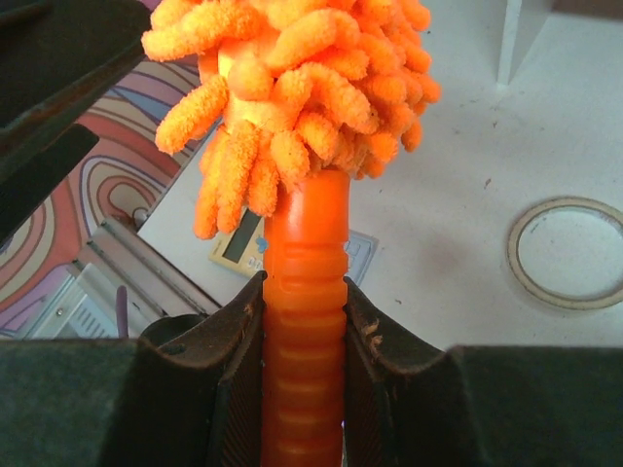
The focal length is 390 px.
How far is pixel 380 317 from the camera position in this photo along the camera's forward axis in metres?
0.099

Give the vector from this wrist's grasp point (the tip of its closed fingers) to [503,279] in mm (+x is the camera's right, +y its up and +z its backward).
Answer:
(160, -17, -165)

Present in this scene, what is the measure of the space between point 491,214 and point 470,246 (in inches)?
1.35

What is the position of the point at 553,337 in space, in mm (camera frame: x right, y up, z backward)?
(183, -75, -288)

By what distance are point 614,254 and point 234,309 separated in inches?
12.46

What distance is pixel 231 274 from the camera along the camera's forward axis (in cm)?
40.6

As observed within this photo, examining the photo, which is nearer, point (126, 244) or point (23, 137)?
point (23, 137)

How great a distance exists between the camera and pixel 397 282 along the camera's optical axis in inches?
13.53

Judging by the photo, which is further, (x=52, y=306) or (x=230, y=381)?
(x=52, y=306)

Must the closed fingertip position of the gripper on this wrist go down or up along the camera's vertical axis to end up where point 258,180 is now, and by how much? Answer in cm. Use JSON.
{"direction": "up", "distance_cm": 3.2}

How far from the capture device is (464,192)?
35.2cm

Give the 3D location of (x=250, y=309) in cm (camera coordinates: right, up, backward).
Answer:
(-1.6, -1.9, -10.3)

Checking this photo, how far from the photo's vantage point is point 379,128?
0.341ft

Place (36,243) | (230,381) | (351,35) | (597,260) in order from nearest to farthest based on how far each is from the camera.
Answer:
(230,381)
(351,35)
(597,260)
(36,243)

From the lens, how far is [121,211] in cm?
51.7

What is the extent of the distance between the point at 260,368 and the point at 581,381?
0.081 meters

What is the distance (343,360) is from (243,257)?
29.7 centimetres

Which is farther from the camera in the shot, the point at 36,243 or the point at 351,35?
the point at 36,243

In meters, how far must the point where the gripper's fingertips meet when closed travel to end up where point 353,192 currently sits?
0.254

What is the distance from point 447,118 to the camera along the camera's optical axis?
0.385 m

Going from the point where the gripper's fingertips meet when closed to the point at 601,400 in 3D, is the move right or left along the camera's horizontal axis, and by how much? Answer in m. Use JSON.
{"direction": "right", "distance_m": 0.026}

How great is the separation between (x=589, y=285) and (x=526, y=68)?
0.219 meters

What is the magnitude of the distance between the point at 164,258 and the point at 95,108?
0.187m

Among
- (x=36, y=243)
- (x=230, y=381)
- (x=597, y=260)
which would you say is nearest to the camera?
(x=230, y=381)

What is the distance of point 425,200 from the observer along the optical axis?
36.2 cm

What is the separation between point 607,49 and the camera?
35.4cm

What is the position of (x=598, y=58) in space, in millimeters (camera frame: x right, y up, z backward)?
(266, 166, -354)
